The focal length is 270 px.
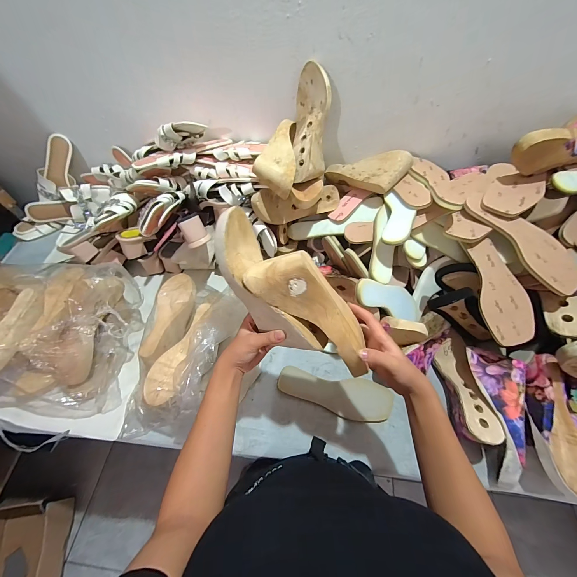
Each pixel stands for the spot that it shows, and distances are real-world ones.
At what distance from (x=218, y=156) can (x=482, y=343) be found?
752mm

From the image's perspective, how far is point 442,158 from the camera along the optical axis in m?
0.687

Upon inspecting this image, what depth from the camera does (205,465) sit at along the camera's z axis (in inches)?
13.45

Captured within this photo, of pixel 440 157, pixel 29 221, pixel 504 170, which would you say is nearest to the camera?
pixel 504 170

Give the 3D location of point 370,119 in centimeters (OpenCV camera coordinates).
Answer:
(19.4, -40.0, 63.7)

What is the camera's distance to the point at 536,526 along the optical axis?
1061 millimetres

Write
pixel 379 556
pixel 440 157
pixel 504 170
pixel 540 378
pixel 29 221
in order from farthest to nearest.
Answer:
pixel 29 221 → pixel 440 157 → pixel 504 170 → pixel 540 378 → pixel 379 556

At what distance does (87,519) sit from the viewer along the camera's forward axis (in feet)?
3.498

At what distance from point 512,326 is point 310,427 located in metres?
0.422

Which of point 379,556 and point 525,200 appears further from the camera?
point 525,200

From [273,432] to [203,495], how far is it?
231mm

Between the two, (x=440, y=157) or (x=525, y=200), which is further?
(x=440, y=157)

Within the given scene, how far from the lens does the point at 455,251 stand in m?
0.565

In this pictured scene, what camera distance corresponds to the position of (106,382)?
1.827 feet

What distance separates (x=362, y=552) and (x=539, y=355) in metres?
0.489

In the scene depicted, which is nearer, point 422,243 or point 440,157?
point 422,243

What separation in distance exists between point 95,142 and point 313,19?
67.5 cm

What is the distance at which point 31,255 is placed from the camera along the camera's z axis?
0.798 m

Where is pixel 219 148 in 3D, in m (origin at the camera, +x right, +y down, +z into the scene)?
(-0.168, -0.343, 0.655)

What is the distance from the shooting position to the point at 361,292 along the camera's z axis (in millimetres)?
474

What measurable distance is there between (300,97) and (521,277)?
1.948ft

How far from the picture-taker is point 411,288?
25.05 inches

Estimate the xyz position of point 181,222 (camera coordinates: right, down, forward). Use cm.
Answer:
(-21.9, -13.6, 55.0)
